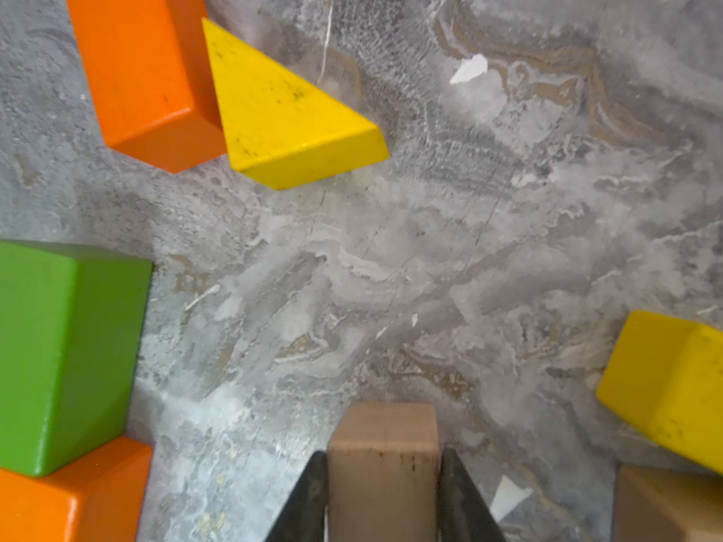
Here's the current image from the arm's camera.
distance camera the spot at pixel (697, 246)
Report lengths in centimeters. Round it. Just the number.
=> 10
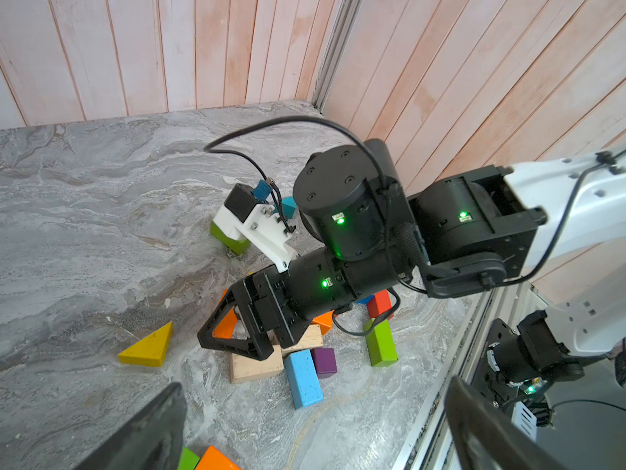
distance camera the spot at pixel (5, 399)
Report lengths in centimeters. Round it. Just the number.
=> 24
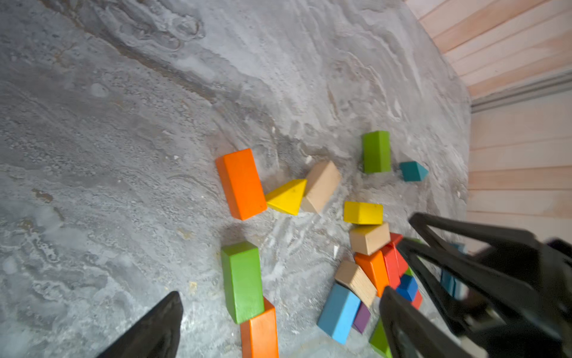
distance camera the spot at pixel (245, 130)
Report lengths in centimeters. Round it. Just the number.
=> 22
